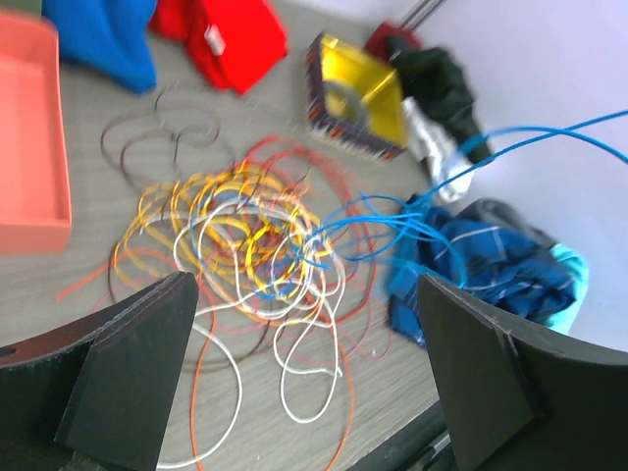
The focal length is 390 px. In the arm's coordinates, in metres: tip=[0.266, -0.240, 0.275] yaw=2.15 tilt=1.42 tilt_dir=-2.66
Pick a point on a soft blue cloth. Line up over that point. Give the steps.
Soft blue cloth: pixel (101, 31)
Spot straight below the gripper: (143, 378)
Offset right in the picture: about -0.119 m
Offset up in the picture: about 0.308 m
Picture right, in the arm's axes = (cos(yaw), sin(yaw)) = (cos(2.15), sin(2.15)) = (-0.547, 0.837)
Picture up, in the arm's axes = (-sin(yaw), cos(yaw)) = (-0.837, -0.547)
Move = offset right * picture right + offset up * picture up = -0.119 * (-0.547, 0.837) + 0.308 * (-0.837, -0.547) = (-0.193, -0.268) m
Goal = tip + move = (0.266, -0.240) + (-0.193, -0.268) = (0.073, -0.508) m
Length of the move = sqrt((-0.193)^2 + (-0.268)^2) = 0.330 m
Lined up before moving (within 0.02 m)? 0.330 >= 0.02, so no
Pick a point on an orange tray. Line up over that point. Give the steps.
Orange tray: pixel (35, 206)
Spot straight below the gripper: (143, 378)
Offset right in the picture: about -0.118 m
Offset up in the picture: about 0.130 m
Picture right, in the arm's axes = (cos(yaw), sin(yaw)) = (cos(2.15), sin(2.15)) = (-0.547, 0.837)
Picture up, in the arm's axes = (-sin(yaw), cos(yaw)) = (-0.837, -0.547)
Move = offset right * picture right + offset up * picture up = -0.118 * (-0.547, 0.837) + 0.130 * (-0.837, -0.547) = (-0.044, -0.170) m
Goal = tip + move = (0.266, -0.240) + (-0.044, -0.170) = (0.222, -0.410) m
Length of the move = sqrt((-0.044)^2 + (-0.170)^2) = 0.176 m
Lined up before moving (within 0.02 m)? 0.176 >= 0.02, so no
